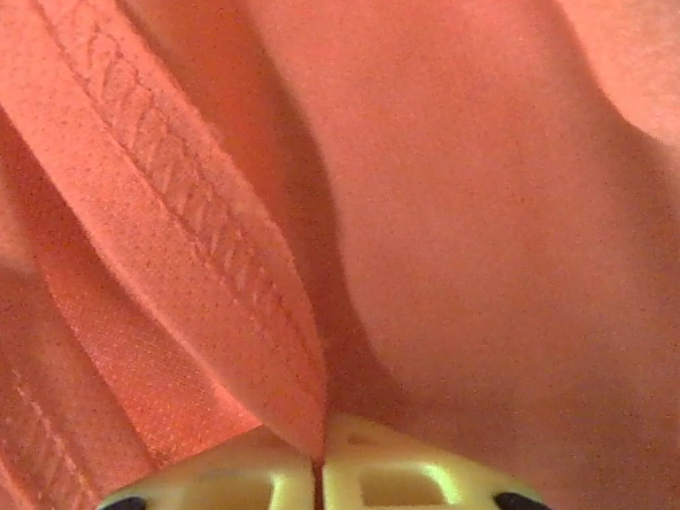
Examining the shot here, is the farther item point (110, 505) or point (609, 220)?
point (609, 220)

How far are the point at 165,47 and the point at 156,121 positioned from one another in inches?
0.42

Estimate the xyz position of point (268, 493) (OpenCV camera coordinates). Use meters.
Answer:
(-0.010, 0.032, 0.071)

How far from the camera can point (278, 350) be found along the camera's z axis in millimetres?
75

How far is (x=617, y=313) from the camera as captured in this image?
0.090 m

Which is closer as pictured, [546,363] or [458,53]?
[458,53]

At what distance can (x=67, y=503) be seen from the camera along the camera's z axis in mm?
81

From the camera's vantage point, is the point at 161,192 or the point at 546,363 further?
the point at 546,363

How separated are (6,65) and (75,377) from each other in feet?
0.152

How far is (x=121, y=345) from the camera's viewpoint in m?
0.081

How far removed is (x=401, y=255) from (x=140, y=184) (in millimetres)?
42

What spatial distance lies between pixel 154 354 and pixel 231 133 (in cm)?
3.7

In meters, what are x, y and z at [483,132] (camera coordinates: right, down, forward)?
(0.021, -0.018, 0.078)

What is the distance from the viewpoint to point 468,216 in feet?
0.273

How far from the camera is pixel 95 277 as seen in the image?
0.078 m

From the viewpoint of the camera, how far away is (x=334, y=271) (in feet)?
0.284

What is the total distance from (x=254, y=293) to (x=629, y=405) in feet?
0.237

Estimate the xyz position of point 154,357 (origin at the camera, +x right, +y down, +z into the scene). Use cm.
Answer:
(-3.0, 1.6, 8.3)

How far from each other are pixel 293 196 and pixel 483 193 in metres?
0.029

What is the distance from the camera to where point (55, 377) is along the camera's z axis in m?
0.079

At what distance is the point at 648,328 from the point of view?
0.091 meters
